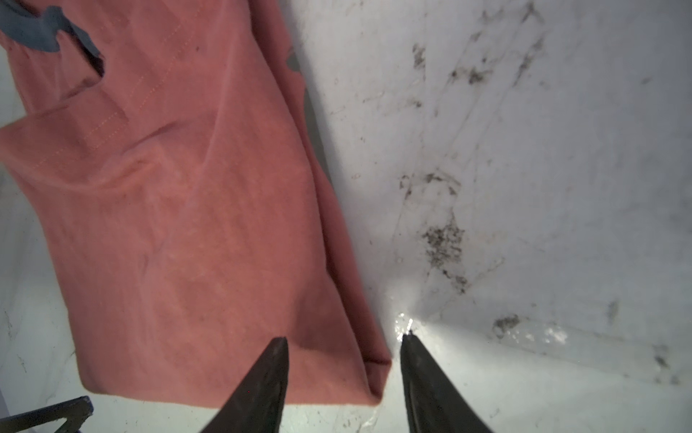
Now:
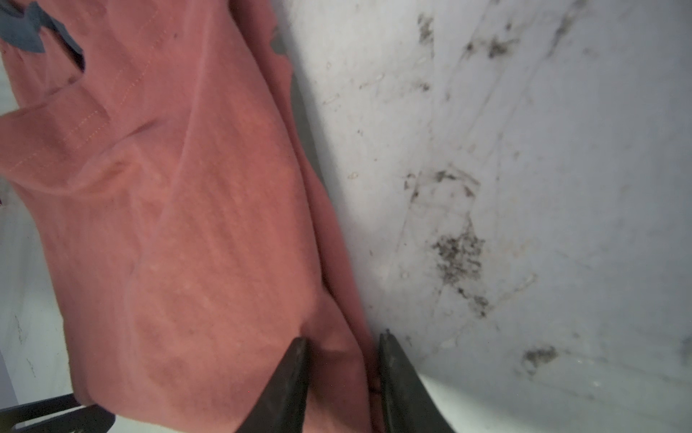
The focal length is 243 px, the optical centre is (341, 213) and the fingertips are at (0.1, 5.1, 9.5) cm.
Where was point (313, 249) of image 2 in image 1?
[319, 237]
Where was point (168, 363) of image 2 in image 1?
[180, 347]
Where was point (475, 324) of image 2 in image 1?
[456, 299]
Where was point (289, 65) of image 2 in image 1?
[303, 80]
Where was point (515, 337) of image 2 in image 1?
[487, 309]
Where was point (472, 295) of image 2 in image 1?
[454, 275]
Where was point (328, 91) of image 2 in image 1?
[336, 103]
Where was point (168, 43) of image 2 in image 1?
[189, 54]
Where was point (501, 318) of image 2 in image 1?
[477, 293]
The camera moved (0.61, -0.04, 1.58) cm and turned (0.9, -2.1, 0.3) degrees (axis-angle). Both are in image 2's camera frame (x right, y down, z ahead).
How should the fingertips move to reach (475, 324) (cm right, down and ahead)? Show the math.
Same point in image 1: (456, 299)
Lens distortion: small
With the camera's turn undone = (456, 299) rotated by (-0.9, 2.1, -0.3) degrees = (468, 304)
Disparity in y = 304 - 324 = -20 px
Pixels from centre = 304 - 213 = 91 px
Depth = (focal length * move down - pixels from centre * move ahead) / disparity = (243 * (-0.04) - 91 * 1.58) / (-20) = (-9.72 - 143.78) / (-20) = -153.5 / (-20) = 7.7 cm
Right of the camera ~ 4.2 cm
Down from the camera ~ 3.3 cm
From the fingertips = (right, down, depth) - fingertips = (4.2, 3.3, 7.7) - (0.1, 5.1, 9.5) = (4.1, -1.8, -1.8) cm
Would the fingertips close on that exact spot? no
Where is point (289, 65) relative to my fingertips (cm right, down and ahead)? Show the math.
Same point in image 1: (303, 80)
Lens distortion: small
With the camera's turn undone = (303, 80) rotated by (-0.9, 2.1, -0.3) degrees = (312, 86)
Disparity in x = 312 - 289 = 23 px
Pixels from centre = 312 - 341 = -29 px
Depth = (focal length * move right - pixels from centre * move ahead) / disparity = (243 * 0.61 - (-29) * 1.58) / 23 = (148.23 - (-45.82)) / 23 = 194.05 / 23 = 8.4 cm
Right of the camera ~ -1.8 cm
Down from the camera ~ -4.8 cm
From the fingertips = (right, down, depth) - fingertips = (-1.8, -4.8, 8.4) - (0.1, 5.1, 9.5) = (-1.9, -9.9, -1.1) cm
Would the fingertips close on that exact spot? no
